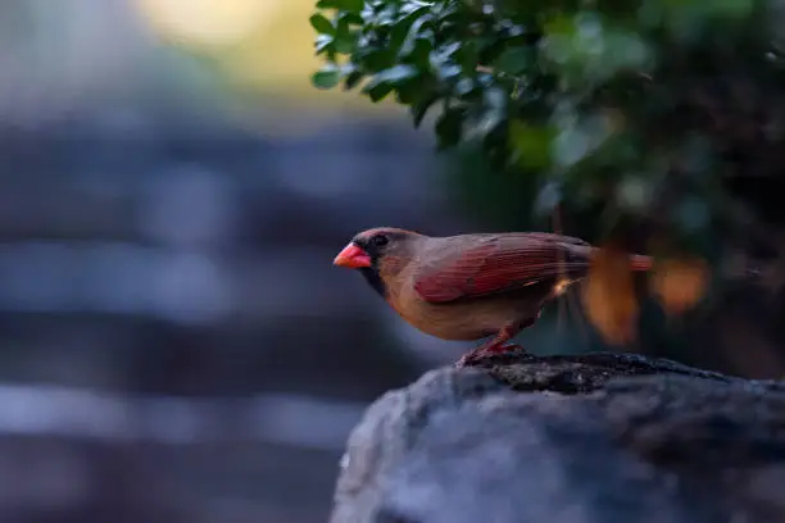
Give your best guess for how wide the bird at [470, 278] is.

7.5 centimeters

Tell me the distance from the camera to the bird at [470, 278].

85.6 centimeters

